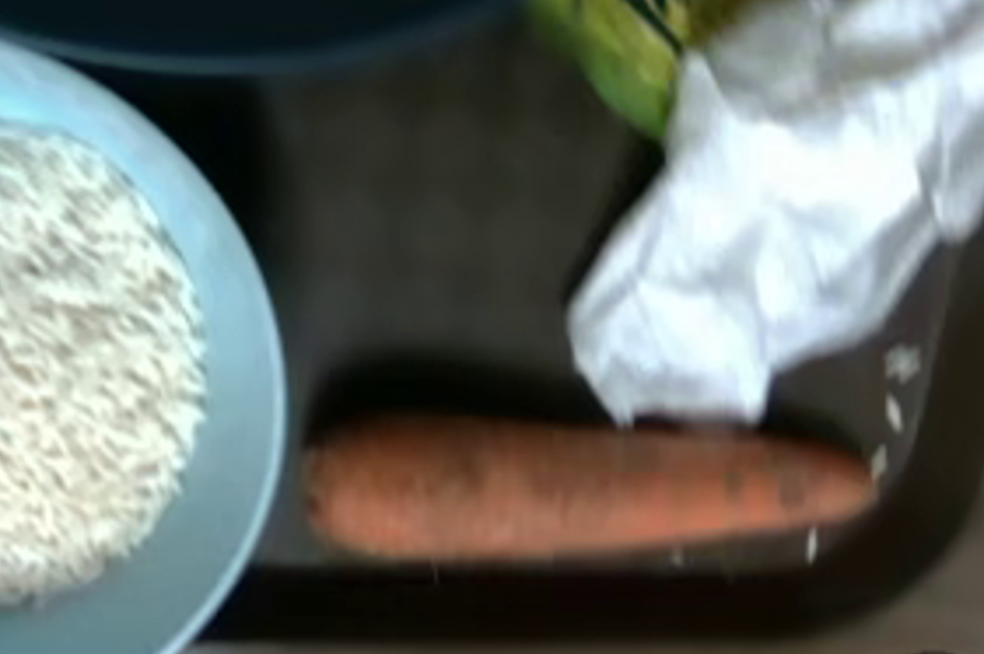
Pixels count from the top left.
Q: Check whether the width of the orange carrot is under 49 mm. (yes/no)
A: Yes
